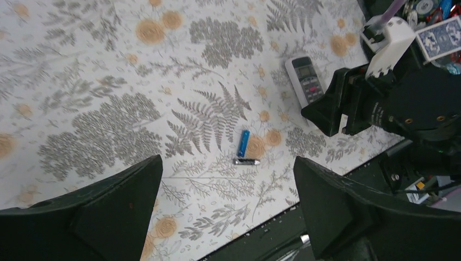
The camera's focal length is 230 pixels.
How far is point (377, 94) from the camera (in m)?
0.29
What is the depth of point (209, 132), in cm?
35.6
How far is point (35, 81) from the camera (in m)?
0.29
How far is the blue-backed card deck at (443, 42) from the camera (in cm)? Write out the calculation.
True size ≈ 6.5 cm
Edges: (436, 23), (447, 54)
Size in the image = √((447 − 436)² + (54 − 23)²) = 33 px
Depth = focal length × true size / size in the image = 230 × 6.5 / 33 = 45.3 cm
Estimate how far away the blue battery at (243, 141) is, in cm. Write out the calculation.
True size ≈ 4.3 cm
Edges: (240, 157), (246, 130)
Size in the image = √((246 − 240)² + (157 − 130)²) = 28 px
Depth = focal length × true size / size in the image = 230 × 4.3 / 28 = 35.3 cm
